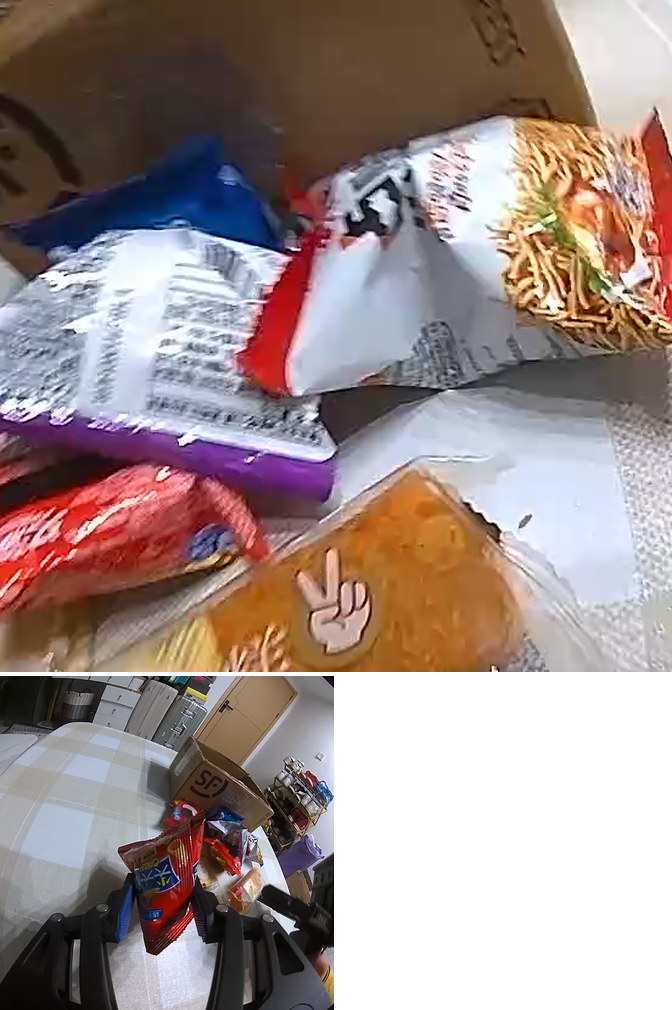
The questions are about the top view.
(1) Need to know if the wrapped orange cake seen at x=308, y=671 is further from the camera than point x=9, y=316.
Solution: No
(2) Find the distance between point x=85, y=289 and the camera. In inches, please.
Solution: I'd say 6.5in.
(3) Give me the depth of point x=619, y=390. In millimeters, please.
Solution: Point x=619, y=390 sits about 167mm away.
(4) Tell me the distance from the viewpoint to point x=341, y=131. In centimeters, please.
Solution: It's about 22.2cm away.
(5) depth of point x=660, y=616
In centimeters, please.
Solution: 12.9cm from the camera.
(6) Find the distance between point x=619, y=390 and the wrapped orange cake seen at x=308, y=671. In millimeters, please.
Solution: About 97mm apart.
